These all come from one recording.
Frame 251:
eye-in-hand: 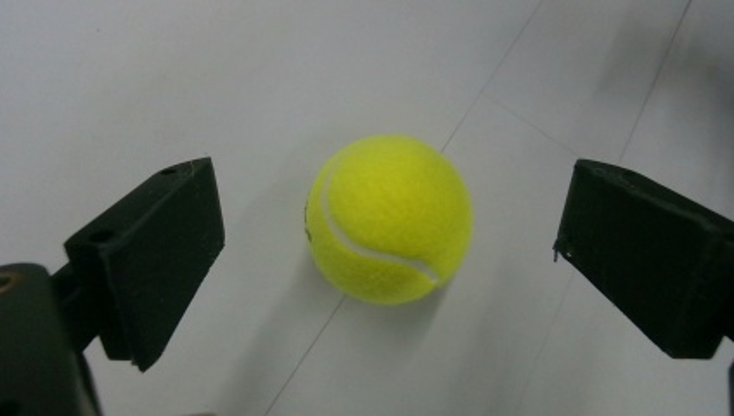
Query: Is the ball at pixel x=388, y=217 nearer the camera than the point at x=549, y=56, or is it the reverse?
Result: The ball at pixel x=388, y=217
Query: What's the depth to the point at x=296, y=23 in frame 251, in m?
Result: 0.222 metres
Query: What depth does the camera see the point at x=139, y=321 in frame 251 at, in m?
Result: 0.065 metres
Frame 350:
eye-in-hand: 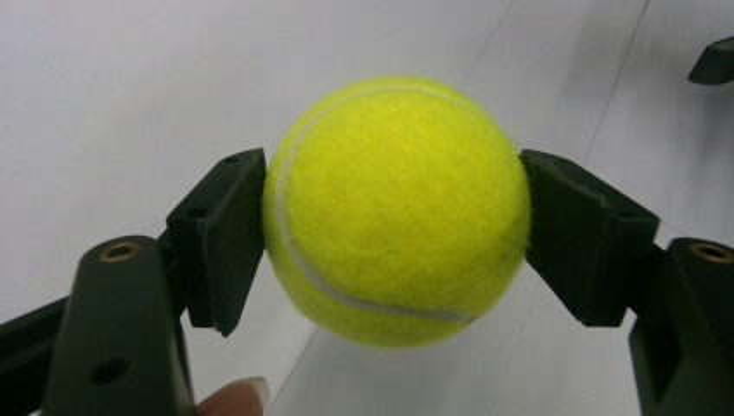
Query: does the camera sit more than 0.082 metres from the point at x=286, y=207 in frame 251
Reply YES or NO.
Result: YES
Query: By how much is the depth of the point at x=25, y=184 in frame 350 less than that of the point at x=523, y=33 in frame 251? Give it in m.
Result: 0.061 metres
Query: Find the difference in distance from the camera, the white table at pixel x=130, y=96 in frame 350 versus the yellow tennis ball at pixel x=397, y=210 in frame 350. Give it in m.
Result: 0.136 metres
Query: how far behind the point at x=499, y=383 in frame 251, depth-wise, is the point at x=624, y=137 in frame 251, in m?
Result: 0.065 metres
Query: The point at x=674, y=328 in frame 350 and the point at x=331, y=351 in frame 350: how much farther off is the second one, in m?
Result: 0.115 metres
